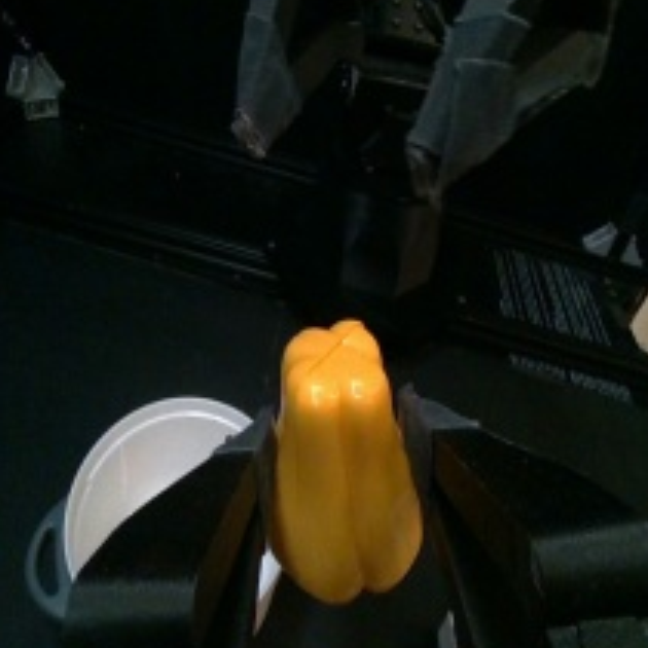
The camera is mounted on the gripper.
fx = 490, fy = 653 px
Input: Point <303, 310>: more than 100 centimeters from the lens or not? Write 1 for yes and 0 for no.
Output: 0
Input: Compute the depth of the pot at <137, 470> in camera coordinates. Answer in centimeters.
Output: Maybe 28 centimeters.
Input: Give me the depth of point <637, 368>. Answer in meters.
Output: It's 0.49 meters away.
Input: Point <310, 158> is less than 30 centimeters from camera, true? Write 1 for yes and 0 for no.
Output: 0
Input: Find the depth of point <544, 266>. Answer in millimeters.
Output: 607 millimeters, roughly.
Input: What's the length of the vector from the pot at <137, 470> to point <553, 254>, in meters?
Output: Looks like 0.55 meters.
